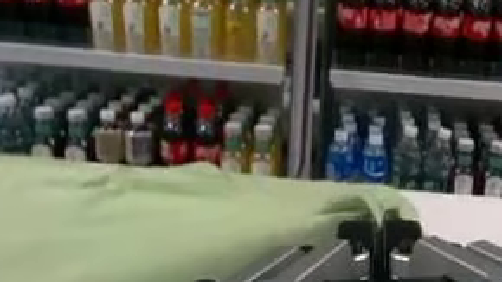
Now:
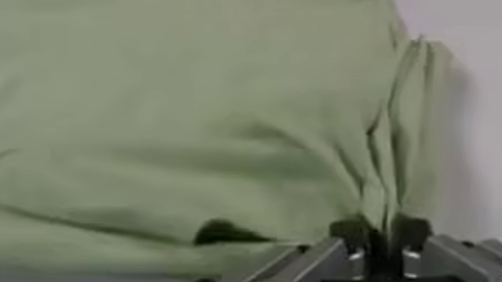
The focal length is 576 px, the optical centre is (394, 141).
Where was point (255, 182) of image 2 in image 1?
out of view
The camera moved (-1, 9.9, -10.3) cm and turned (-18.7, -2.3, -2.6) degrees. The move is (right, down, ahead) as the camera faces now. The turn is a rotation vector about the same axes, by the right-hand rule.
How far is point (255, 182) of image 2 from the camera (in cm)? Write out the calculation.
Same point in image 1: out of view, so can't triangulate
Depth ≈ 27.5 cm
